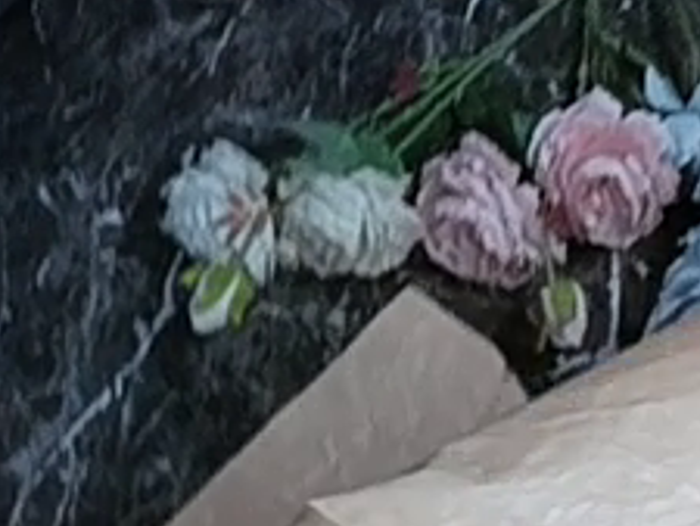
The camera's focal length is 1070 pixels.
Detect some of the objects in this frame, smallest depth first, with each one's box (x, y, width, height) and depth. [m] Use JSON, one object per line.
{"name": "pink artificial flower", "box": [529, 90, 152, 159], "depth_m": 0.471}
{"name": "pink artificial flower", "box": [417, 134, 140, 155], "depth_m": 0.475}
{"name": "white artificial flower", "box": [165, 140, 112, 146], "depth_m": 0.486}
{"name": "white artificial flower", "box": [277, 168, 146, 109], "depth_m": 0.488}

